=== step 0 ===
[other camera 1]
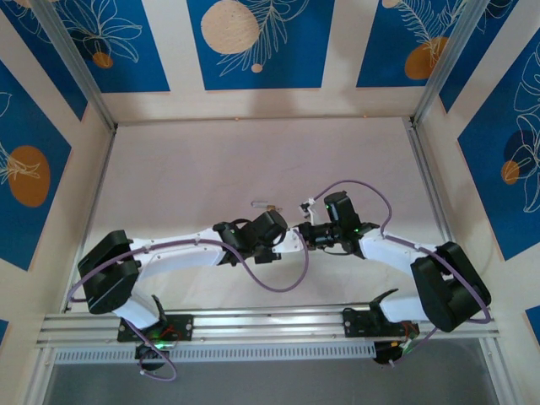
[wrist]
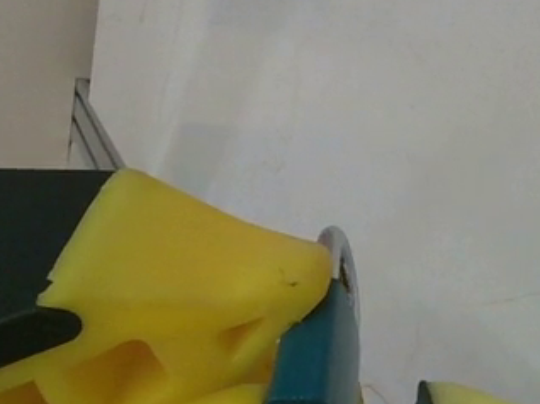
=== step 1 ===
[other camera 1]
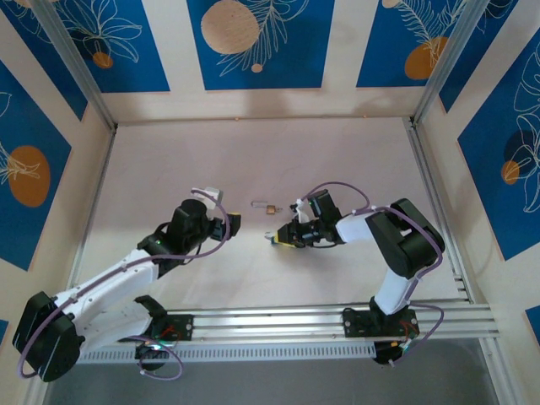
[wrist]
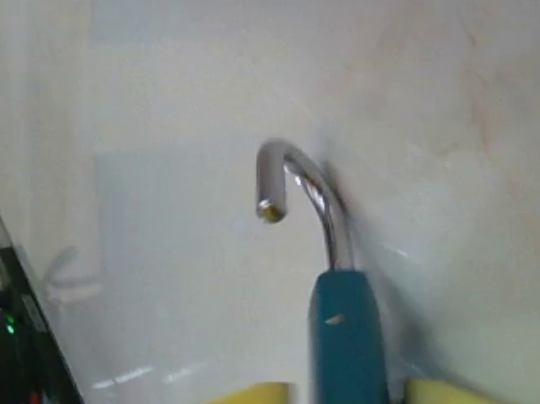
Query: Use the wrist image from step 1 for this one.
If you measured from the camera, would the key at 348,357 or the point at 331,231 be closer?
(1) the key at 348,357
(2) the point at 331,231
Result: 1
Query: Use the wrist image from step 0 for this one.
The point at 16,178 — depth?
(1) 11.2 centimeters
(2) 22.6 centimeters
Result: 1
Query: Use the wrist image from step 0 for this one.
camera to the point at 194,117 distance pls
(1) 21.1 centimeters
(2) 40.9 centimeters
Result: 2
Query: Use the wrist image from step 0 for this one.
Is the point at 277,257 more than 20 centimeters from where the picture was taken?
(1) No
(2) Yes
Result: 1
